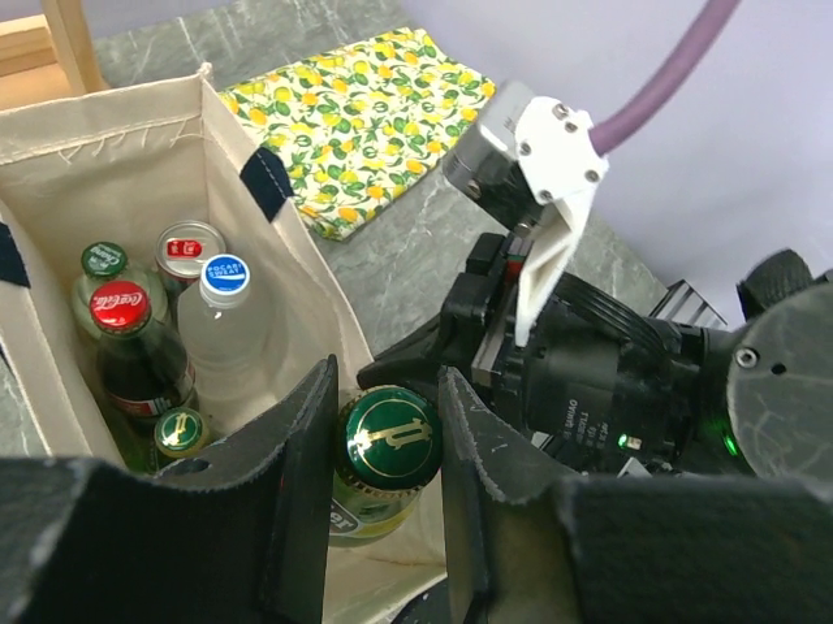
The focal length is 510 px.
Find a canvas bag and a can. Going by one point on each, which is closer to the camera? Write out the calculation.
Canvas bag: at (122, 163), depth ≈ 31.9 cm
Can: at (189, 243), depth ≈ 39.8 cm
Compare the depths: 31.9 < 39.8
Answer: canvas bag
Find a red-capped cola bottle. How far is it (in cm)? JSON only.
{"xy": [146, 371], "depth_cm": 31.2}
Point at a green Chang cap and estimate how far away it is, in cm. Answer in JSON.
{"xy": [102, 259], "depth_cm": 33.8}
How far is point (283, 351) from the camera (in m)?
0.443
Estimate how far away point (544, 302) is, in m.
0.186
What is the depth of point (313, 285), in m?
0.332
